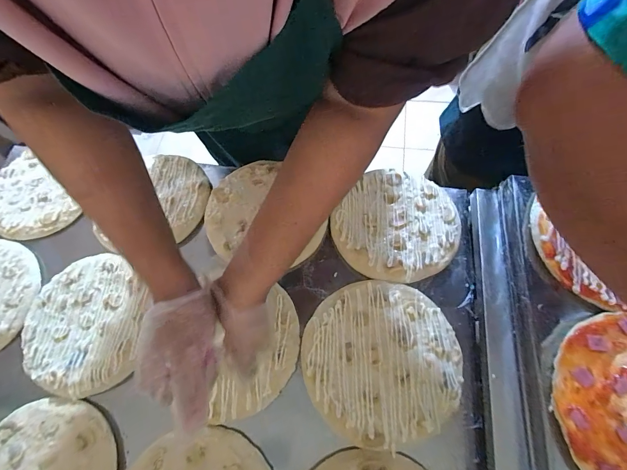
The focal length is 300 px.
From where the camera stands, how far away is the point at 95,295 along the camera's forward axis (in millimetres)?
453

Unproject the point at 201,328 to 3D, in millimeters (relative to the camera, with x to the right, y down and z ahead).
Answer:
(-97, 82, 260)

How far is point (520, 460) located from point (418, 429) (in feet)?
0.377

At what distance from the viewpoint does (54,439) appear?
38.4cm

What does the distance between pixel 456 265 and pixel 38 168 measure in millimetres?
769

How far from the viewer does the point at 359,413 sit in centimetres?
37.2

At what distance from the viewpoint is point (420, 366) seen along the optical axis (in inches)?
15.32

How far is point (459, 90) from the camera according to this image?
610 mm

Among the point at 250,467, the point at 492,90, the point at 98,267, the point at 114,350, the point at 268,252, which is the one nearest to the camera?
the point at 268,252

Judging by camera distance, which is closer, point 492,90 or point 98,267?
point 98,267

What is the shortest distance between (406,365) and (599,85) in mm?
342

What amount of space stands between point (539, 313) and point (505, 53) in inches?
16.42

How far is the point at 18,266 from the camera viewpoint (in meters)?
0.478

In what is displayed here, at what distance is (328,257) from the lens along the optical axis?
0.476 meters

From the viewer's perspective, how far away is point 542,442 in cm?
32.0

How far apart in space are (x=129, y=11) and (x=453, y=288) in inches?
18.26

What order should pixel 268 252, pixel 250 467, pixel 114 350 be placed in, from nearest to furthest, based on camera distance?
pixel 268 252
pixel 250 467
pixel 114 350

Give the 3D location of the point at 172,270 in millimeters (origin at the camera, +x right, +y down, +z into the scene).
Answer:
(-133, 34, 281)

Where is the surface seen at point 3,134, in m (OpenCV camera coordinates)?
(-1.472, -0.478, 1.419)

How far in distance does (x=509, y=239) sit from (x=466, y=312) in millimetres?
119

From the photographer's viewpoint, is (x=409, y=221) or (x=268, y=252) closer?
(x=268, y=252)

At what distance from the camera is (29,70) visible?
0.222m

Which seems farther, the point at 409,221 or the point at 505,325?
the point at 409,221
